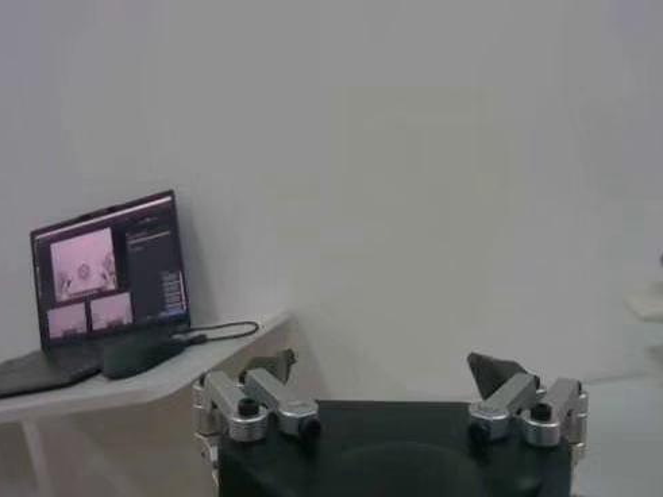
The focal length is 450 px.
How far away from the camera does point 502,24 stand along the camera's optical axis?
66.4 cm

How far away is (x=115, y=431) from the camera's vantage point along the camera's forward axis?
973mm

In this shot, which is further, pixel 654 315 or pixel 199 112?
pixel 199 112

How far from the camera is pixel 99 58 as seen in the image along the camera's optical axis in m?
0.930

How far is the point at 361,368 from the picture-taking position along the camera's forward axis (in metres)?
0.780

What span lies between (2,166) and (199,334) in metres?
0.687

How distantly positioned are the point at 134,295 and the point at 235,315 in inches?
8.11

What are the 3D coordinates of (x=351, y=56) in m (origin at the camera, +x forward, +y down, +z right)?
(0.750, -0.325, 0.035)

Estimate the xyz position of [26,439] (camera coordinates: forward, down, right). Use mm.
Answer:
(1070, 440, -701)

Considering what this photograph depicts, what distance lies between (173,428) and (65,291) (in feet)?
1.193

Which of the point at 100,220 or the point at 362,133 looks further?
the point at 100,220

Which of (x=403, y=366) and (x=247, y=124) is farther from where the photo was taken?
(x=247, y=124)

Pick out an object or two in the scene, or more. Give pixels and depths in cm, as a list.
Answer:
- laptop (107, 278): 91.9 cm

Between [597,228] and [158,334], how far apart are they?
29.99 inches

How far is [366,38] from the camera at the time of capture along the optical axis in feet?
2.428

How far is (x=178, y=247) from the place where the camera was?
2.810 feet

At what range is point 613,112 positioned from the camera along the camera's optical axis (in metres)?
0.616

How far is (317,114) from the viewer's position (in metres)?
0.778
